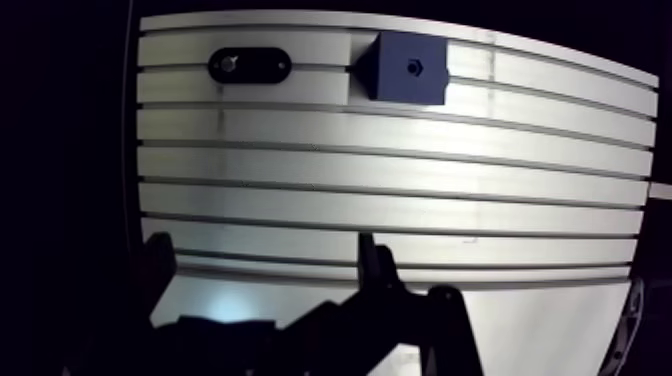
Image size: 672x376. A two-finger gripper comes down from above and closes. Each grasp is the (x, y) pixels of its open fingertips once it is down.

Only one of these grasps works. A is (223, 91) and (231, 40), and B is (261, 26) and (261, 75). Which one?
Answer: A

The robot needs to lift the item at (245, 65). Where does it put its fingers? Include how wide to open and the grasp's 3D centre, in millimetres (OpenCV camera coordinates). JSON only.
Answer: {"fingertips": [[260, 99], [261, 32]], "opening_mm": 86, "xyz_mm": [-88, -163, 445]}

